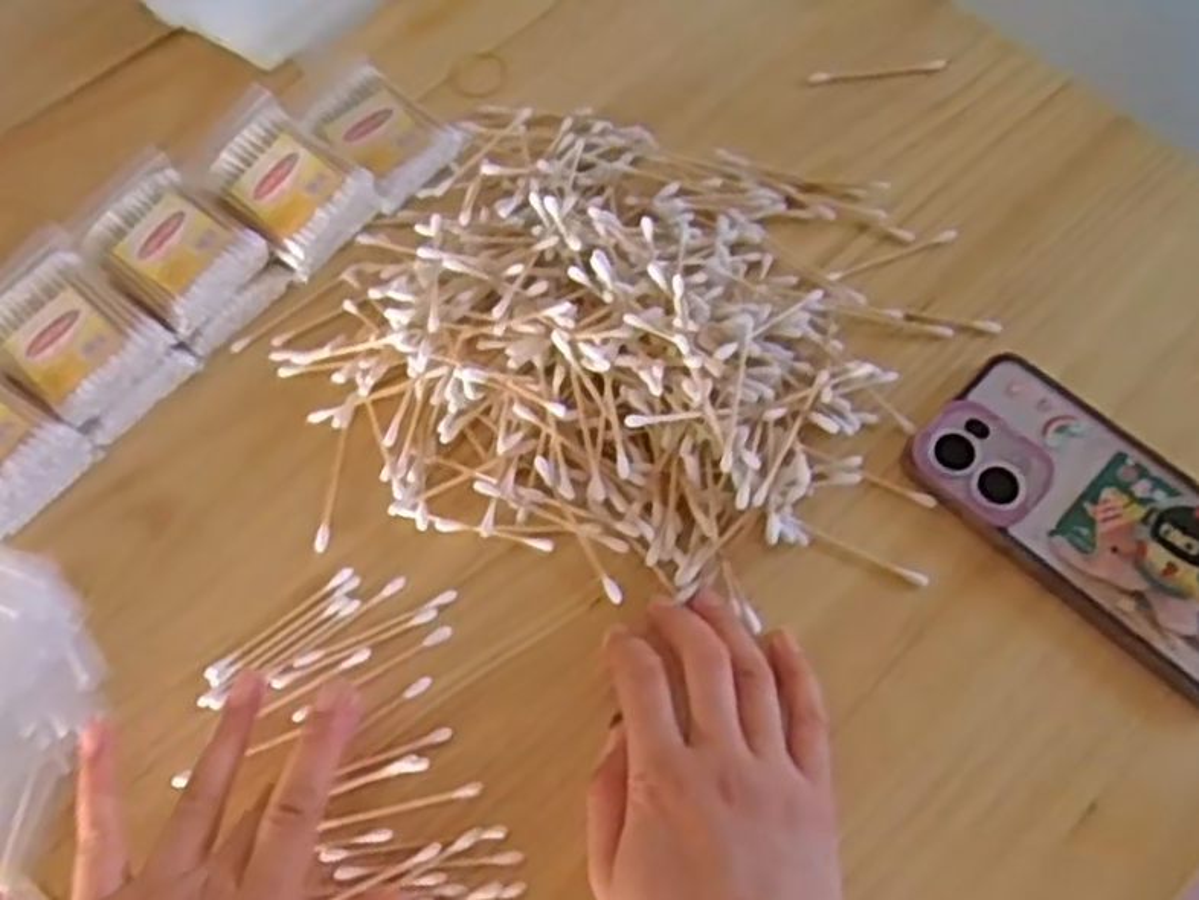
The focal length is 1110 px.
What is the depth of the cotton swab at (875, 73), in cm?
58.2
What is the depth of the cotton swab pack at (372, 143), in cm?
55.5
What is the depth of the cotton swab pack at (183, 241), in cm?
52.9
